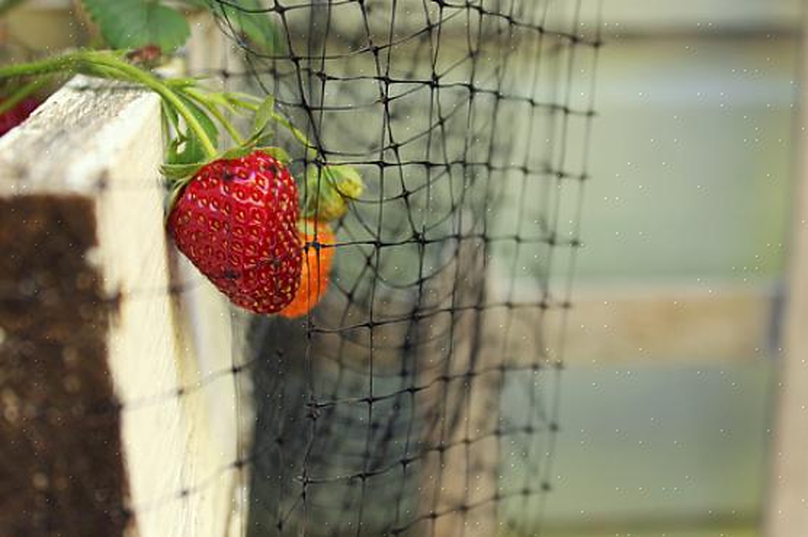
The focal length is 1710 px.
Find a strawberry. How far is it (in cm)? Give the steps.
Location: (243, 230)
Edge pixels: (217, 160), (273, 312)
Size in the image = sqrt((273 - 217)^2 + (312 - 160)^2) = 162 px
Real size: about 3.6 cm
Depth = focal length * real size / size in the image = 1710 * 3.6 / 162 = 38.0 cm
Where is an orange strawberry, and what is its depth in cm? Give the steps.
Location: (313, 267)
Edge pixels: (300, 315), (323, 224)
Size in the image = sqrt((323 - 300)^2 + (315 - 224)^2) = 94 px
Real size: about 2.3 cm
Depth = focal length * real size / size in the image = 1710 * 2.3 / 94 = 41.8 cm
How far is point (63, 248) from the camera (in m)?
0.314
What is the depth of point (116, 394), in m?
0.323
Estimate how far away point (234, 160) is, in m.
0.374
